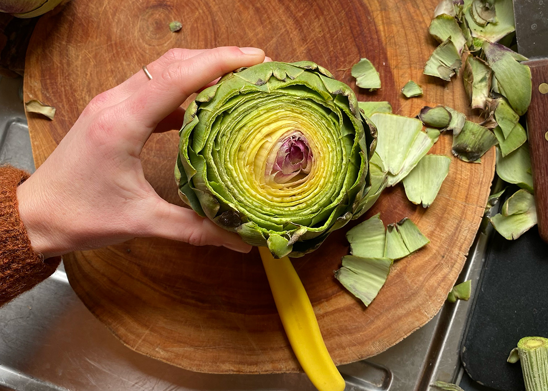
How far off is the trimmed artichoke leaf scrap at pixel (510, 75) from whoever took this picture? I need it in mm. ~424 millimeters
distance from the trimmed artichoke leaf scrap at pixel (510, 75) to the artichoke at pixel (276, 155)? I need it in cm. ~16.2 centimeters
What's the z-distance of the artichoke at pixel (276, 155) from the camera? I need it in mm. ~360 millimeters
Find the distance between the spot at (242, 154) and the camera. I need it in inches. ~14.3 inches
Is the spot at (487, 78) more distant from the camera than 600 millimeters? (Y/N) N
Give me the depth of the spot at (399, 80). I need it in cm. ~43.2 centimeters
